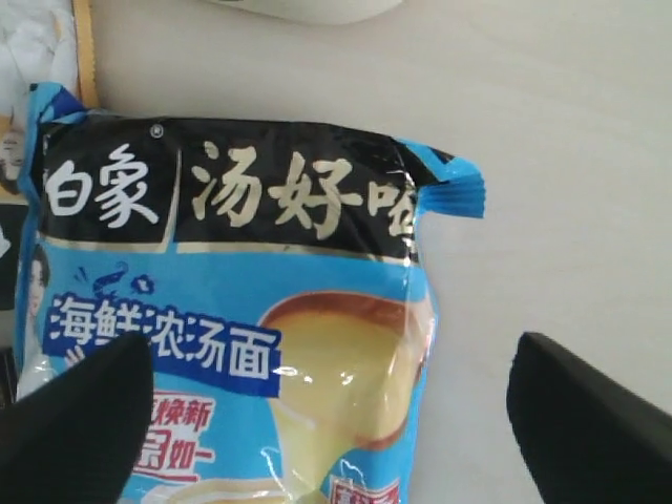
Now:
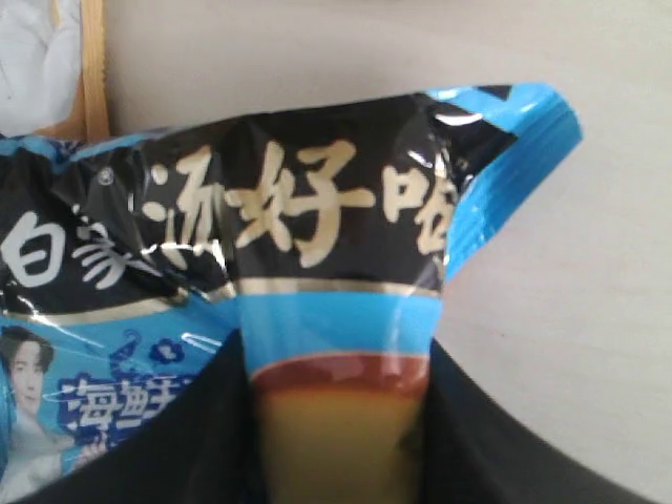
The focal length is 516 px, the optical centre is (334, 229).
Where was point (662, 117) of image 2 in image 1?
[489, 114]
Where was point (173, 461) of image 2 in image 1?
on the gripper
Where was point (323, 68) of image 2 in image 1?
[280, 89]
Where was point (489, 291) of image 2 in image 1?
hidden
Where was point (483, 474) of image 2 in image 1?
on the gripper
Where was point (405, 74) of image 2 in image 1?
[335, 92]
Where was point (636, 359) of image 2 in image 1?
[484, 269]
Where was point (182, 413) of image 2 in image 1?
on the gripper
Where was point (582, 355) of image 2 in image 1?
[453, 270]
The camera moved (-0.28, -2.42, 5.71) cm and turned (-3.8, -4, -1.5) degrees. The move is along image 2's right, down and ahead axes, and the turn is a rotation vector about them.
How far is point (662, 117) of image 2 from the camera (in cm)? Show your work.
Same point in image 1: (489, 114)
Lens distortion: small
Corrected for the turn = (489, 114) rotated by (3.8, 4, 1.5) degrees = (536, 79)
Shift in x = 536 - 662 = -126 px
Pixels from centre = 536 - 334 = 202 px
Depth = (focal length * move right - pixels from centre * move ahead) / shift = (516 * (-0.28) - 202 * 5.71) / (-126) = (-144.48 - 1153.42) / (-126) = -1297.9 / (-126) = 10.3 cm
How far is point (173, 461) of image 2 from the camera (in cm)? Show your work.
Same point in image 1: it moves with the camera, so can't triangulate
Depth by eye ~ 6.8 cm
